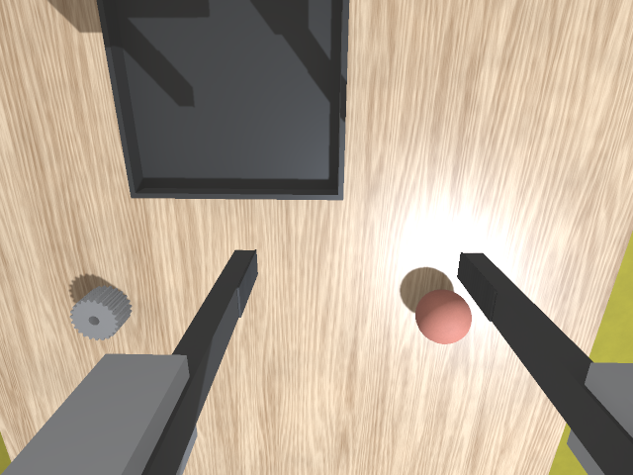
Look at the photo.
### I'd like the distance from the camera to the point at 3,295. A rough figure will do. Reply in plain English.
Maybe 308 millimetres.

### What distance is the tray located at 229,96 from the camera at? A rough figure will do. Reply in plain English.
It's 248 millimetres away.

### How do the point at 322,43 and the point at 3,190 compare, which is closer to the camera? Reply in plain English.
Going with the point at 322,43.

